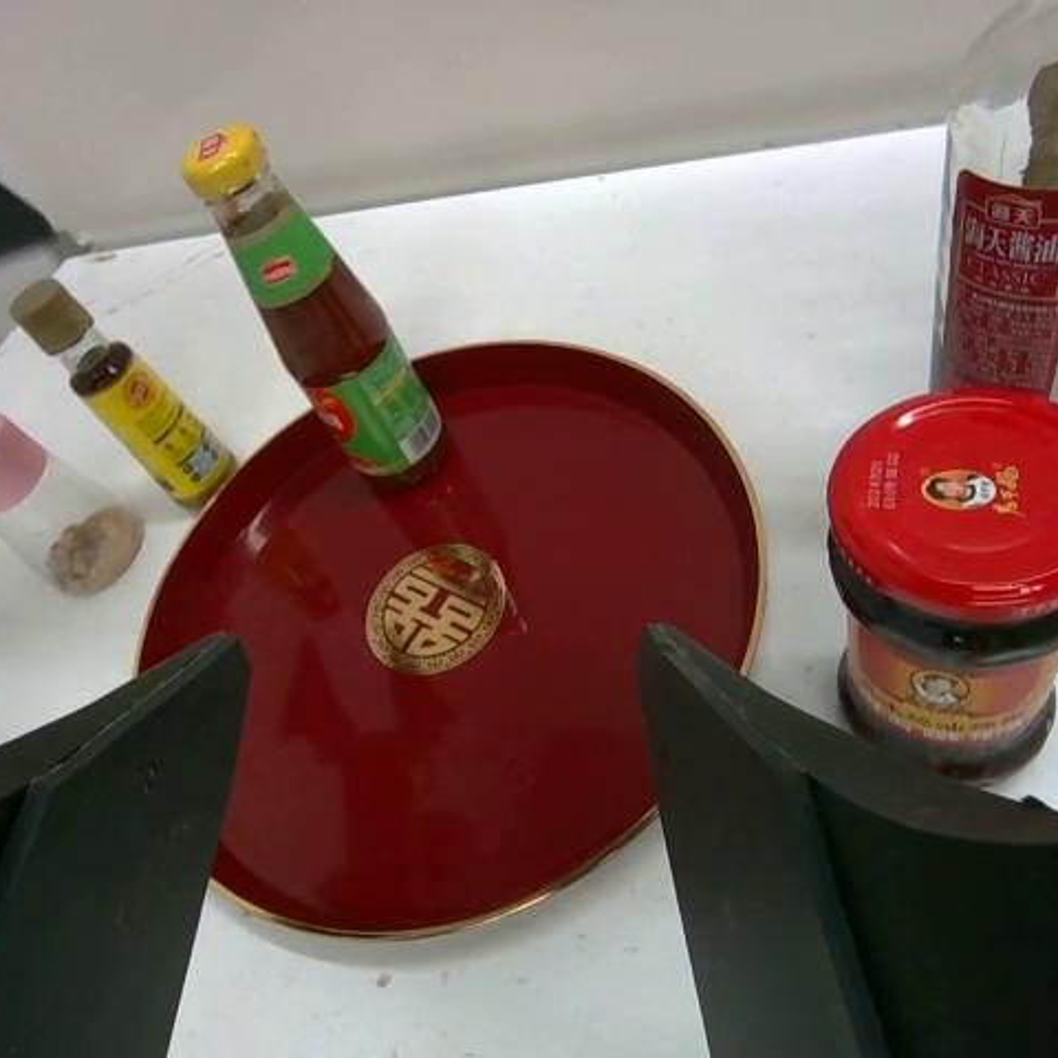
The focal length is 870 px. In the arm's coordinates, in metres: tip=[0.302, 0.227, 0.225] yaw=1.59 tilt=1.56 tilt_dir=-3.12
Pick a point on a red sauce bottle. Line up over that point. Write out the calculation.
Red sauce bottle: pixel (329, 331)
Going straight down, the gripper lands at: (668, 942)
Gap right in the image ~ -0.092 m
Gap up in the image ~ 0.232 m
Image right, in the arm's axes = (cos(yaw), sin(yaw)) = (cos(1.59), sin(1.59)) = (-0.019, 1.000)
Image up, in the arm's axes = (-sin(yaw), cos(yaw)) = (-1.000, -0.019)
Move = gap right * image right + gap up * image up = -0.092 * (-0.019, 1.000) + 0.232 * (-1.000, -0.019) = (-0.230, -0.096) m
New position = tip + move = (0.302, 0.227) + (-0.230, -0.096) = (0.072, 0.131) m
Length of the move = sqrt((-0.230)**2 + (-0.096)**2) = 0.249 m
Lined up before moving (within 0.02 m)? 0.249 >= 0.02, so no
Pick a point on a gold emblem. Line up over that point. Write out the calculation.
Gold emblem: pixel (437, 607)
Going straight down, the gripper lands at: (668, 942)
Gap right in the image ~ -0.085 m
Gap up in the image ~ 0.155 m
Image right, in the arm's axes = (cos(yaw), sin(yaw)) = (cos(1.59), sin(1.59)) = (-0.019, 1.000)
Image up, in the arm's axes = (-sin(yaw), cos(yaw)) = (-1.000, -0.019)
Move = gap right * image right + gap up * image up = -0.085 * (-0.019, 1.000) + 0.155 * (-1.000, -0.019) = (-0.153, -0.088) m
New position = tip + move = (0.302, 0.227) + (-0.153, -0.088) = (0.149, 0.139) m
Length of the move = sqrt((-0.153)**2 + (-0.088)**2) = 0.177 m
Lined up before moving (within 0.02 m)? 0.177 >= 0.02, so no
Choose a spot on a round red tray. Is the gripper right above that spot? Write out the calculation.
Round red tray: pixel (444, 750)
Going straight down, the gripper lands at: (668, 942)
Gap right in the image ~ -0.081 m
Gap up in the image ~ 0.083 m
Image right, in the arm's axes = (cos(yaw), sin(yaw)) = (cos(1.59), sin(1.59)) = (-0.019, 1.000)
Image up, in the arm's axes = (-sin(yaw), cos(yaw)) = (-1.000, -0.019)
Move = gap right * image right + gap up * image up = -0.081 * (-0.019, 1.000) + 0.083 * (-1.000, -0.019) = (-0.081, -0.083) m
New position = tip + move = (0.302, 0.227) + (-0.081, -0.083) = (0.221, 0.144) m
Length of the move = sqrt((-0.081)**2 + (-0.083)**2) = 0.116 m
Lined up (within 0.02 m)? 0.116 >= 0.02, so no
